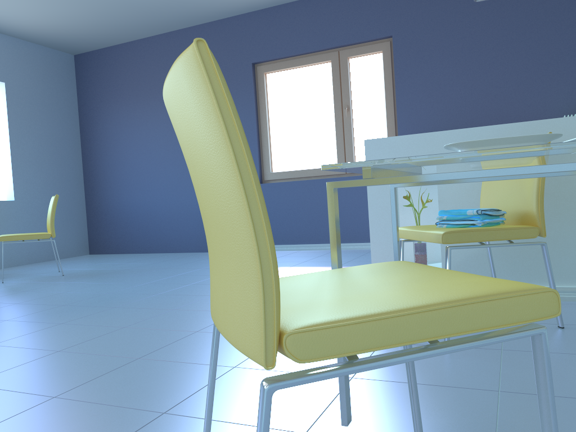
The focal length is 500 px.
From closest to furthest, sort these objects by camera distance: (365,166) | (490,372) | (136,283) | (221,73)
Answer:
1. (221,73)
2. (365,166)
3. (490,372)
4. (136,283)

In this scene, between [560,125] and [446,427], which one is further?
[560,125]

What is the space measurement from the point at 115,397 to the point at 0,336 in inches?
45.0

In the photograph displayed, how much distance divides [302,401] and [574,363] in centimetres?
80

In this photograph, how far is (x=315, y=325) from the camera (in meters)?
0.58

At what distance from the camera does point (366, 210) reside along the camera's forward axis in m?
4.79

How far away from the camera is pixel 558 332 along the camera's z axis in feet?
5.68

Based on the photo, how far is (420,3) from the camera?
449 cm

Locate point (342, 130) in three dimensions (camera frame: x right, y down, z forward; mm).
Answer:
(533, -842, 4896)

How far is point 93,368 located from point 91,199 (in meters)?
4.96

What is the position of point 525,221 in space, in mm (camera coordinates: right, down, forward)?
(873, 20, 1836)

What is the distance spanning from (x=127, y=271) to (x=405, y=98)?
9.60 ft

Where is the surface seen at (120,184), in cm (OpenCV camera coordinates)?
(-202, -38, 603)

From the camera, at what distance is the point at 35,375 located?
163 cm

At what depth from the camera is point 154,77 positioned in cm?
573

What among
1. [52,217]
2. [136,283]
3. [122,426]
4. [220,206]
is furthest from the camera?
[52,217]

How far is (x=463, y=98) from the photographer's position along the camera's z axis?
173 inches

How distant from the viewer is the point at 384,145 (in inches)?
97.7

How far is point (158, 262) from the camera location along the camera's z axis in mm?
4808

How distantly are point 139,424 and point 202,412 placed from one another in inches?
6.0

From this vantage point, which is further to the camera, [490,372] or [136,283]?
[136,283]

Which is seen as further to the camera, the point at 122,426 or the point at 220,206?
the point at 122,426

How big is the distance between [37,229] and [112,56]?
2208 millimetres
